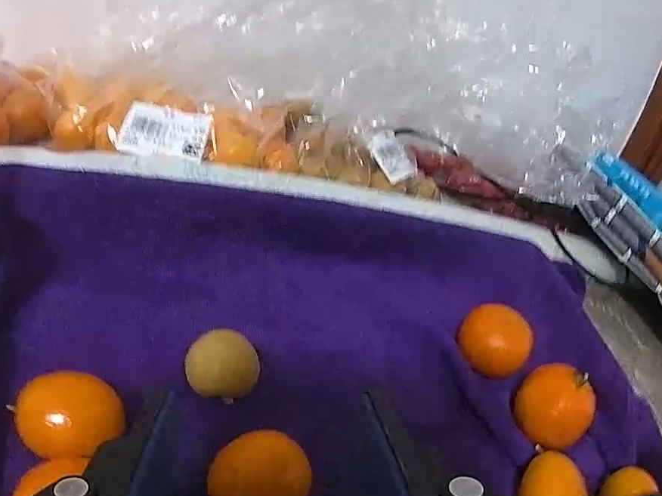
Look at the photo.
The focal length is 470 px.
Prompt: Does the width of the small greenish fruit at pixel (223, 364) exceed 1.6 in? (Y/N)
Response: N

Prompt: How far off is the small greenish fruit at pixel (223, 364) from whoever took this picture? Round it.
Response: About 0.16 m

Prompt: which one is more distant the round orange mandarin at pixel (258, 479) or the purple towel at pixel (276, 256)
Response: The purple towel

